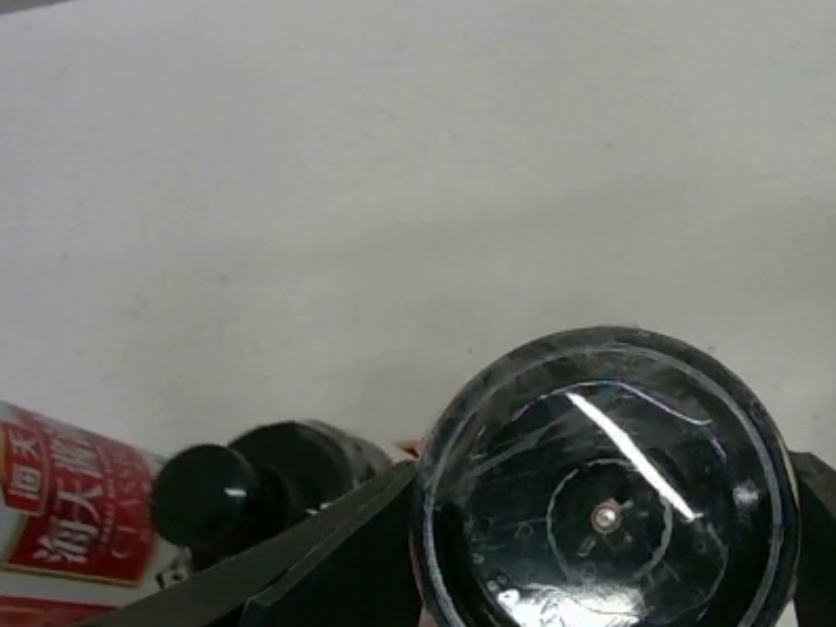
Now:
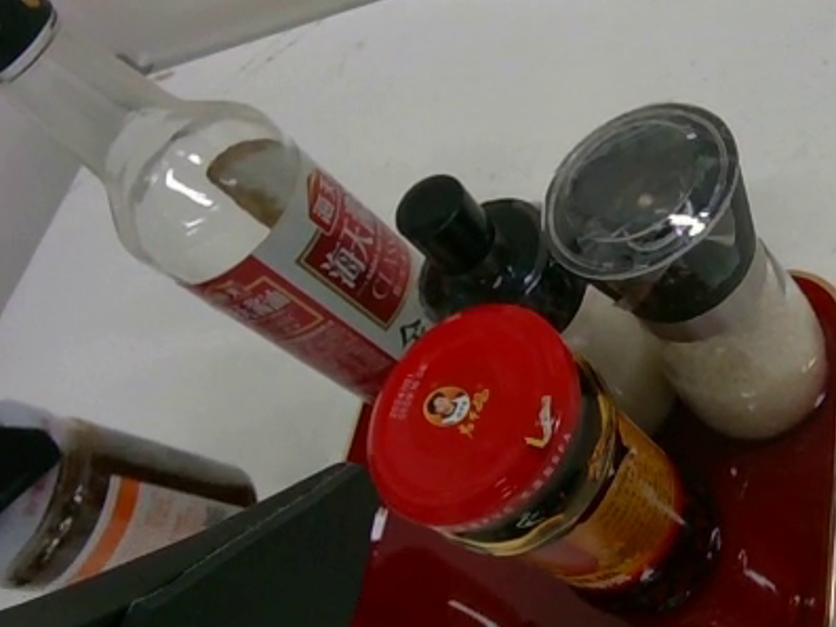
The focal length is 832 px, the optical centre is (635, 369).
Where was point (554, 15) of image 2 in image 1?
[270, 61]
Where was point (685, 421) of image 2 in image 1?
hidden
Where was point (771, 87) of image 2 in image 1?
[553, 175]
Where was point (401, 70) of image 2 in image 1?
[62, 121]
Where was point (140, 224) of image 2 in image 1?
out of view
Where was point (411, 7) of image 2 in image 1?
[61, 29]
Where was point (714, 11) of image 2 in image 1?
[473, 73]
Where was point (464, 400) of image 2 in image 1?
out of view
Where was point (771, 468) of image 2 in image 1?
out of view
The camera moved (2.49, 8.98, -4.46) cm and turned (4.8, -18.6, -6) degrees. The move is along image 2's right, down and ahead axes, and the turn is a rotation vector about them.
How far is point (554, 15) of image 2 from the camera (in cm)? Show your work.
Match in image 1: (270, 61)
Lens distortion: small
Without the rotation = (270, 61) rotated by (-4.8, 18.6, 6) degrees = (592, 139)
Parallax in y = 139 - 15 = 124 px
Pixels from centre = 139 - 369 = -230 px
Depth = (focal length · move down - pixels from centre · move ahead) / parallax = (832 · 8.98 - (-230) · (-4.46)) / 124 = (7471.36 - 1025.8) / 124 = 6445.56 / 124 = 52.0 cm
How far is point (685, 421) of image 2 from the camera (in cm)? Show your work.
Match in image 1: hidden, so can't triangulate
Estimated depth ≈ 34.9 cm
